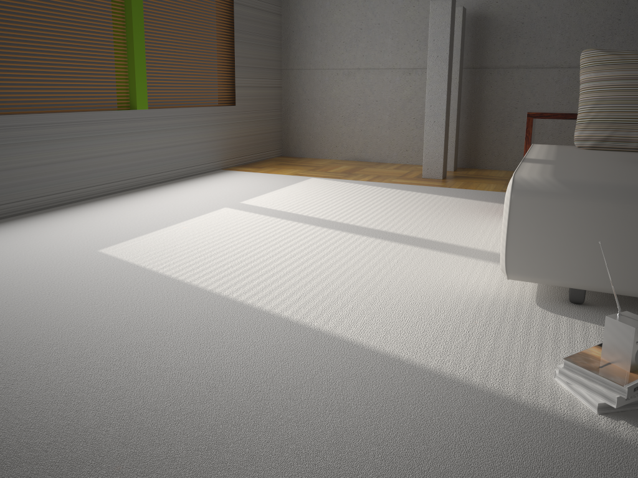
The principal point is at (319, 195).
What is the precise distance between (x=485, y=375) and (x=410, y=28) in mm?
5117

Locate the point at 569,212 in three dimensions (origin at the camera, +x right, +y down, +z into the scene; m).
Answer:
(0.96, 0.07, 2.11)

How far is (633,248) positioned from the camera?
80.2 inches

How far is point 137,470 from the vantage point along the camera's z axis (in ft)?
4.07

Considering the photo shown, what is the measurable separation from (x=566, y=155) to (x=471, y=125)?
3.25 meters

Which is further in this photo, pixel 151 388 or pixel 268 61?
pixel 268 61

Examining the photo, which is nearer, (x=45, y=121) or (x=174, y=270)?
(x=174, y=270)

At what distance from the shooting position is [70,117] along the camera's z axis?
4.00m

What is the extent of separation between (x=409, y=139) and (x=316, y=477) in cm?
541

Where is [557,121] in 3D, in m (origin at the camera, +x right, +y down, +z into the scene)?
(2.48, -0.76, 5.71)

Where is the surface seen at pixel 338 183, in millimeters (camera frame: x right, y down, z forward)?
(174, -101, 5039)

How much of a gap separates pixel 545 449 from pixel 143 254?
2.13m

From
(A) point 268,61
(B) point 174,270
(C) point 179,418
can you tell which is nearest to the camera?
(C) point 179,418

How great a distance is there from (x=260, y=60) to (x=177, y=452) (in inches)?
218

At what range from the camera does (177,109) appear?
5.09m

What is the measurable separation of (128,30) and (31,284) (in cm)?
275

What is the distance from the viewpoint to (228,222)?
140 inches

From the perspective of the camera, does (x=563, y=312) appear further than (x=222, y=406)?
Yes

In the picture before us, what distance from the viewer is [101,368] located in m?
1.69

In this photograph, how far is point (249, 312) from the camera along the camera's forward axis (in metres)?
2.13

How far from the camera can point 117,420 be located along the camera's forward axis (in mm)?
1428

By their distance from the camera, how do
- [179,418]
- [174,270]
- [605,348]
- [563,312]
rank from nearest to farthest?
1. [179,418]
2. [605,348]
3. [563,312]
4. [174,270]

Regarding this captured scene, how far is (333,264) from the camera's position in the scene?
8.93 feet
